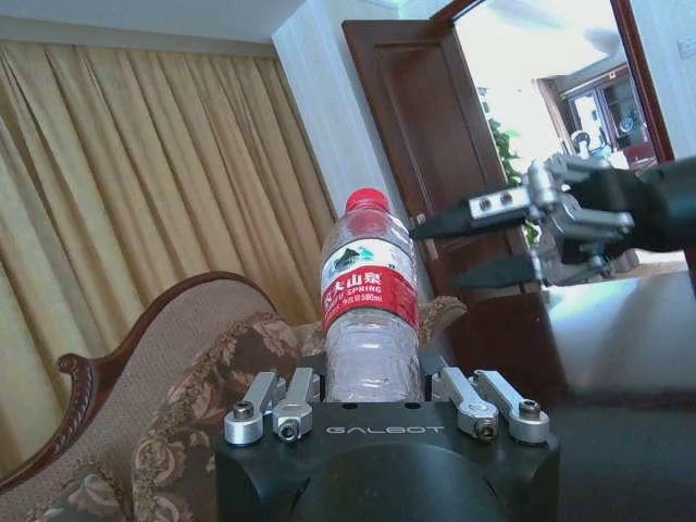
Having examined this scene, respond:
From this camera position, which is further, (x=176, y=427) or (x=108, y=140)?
(x=108, y=140)

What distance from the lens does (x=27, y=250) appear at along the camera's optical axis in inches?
69.92

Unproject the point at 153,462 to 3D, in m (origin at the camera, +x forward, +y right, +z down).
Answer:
(1.225, -0.565, 0.565)

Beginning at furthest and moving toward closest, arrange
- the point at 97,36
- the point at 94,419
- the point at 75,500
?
the point at 97,36
the point at 94,419
the point at 75,500

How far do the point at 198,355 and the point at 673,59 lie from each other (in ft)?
7.711

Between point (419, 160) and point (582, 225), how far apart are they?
2.098m

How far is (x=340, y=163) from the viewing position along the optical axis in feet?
7.912

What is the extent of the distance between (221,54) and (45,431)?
2.283 m

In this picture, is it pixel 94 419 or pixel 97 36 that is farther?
pixel 97 36

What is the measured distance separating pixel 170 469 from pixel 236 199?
1691 millimetres

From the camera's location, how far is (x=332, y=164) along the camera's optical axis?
8.072 ft

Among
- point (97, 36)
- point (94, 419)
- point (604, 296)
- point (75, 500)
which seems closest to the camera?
point (604, 296)

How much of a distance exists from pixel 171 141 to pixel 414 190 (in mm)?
1368

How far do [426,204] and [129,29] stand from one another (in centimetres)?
171.3

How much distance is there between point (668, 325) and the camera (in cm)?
50.6

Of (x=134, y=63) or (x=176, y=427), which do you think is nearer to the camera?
(x=176, y=427)

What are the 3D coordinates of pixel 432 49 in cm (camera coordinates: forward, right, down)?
(239.4, 46.3, -122.1)

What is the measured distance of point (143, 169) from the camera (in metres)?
2.232

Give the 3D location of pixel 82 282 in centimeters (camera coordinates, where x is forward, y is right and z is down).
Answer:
(193.1, -121.6, 7.0)

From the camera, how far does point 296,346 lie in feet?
5.335

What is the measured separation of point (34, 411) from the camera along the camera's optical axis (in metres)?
1.704

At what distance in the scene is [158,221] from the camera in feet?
7.345

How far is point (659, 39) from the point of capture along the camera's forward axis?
1899mm
